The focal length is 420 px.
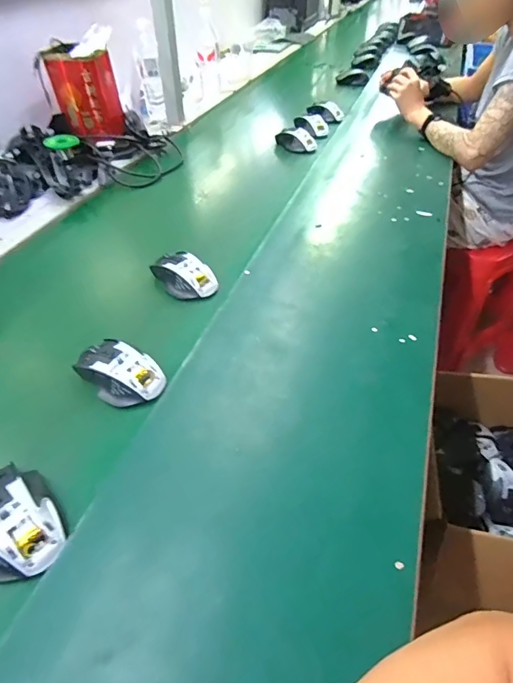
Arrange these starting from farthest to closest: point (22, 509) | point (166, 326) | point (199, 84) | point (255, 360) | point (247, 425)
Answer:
1. point (199, 84)
2. point (166, 326)
3. point (255, 360)
4. point (247, 425)
5. point (22, 509)

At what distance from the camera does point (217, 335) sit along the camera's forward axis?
56.3 cm

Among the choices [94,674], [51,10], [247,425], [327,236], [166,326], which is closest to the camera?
[94,674]

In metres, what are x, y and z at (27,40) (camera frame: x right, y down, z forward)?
(-0.531, -0.699, 0.981)

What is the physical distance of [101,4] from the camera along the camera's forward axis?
1.07m

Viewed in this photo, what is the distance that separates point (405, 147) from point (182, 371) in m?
0.87

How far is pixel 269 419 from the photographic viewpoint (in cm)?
48.0

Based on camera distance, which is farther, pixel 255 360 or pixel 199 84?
pixel 199 84

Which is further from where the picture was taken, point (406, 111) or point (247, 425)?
point (406, 111)

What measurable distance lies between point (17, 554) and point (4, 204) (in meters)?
0.71

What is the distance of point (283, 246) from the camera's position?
2.376 ft

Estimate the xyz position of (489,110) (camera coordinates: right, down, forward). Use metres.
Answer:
(0.515, -0.512, 0.938)

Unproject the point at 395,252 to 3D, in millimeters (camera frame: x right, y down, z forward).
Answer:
(238, -153, 727)

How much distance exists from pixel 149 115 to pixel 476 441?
1212 millimetres

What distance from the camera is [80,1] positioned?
3.433 ft

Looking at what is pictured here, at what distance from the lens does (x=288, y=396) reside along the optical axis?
1.629ft

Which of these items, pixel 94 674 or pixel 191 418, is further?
pixel 191 418

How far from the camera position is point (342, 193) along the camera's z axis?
34.46 inches

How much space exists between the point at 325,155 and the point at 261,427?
2.618 feet

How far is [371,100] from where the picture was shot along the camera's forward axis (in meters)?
1.26

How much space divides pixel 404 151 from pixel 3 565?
1.10 m

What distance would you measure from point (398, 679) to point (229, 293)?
0.48 metres

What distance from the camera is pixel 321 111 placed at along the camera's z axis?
47.63 inches
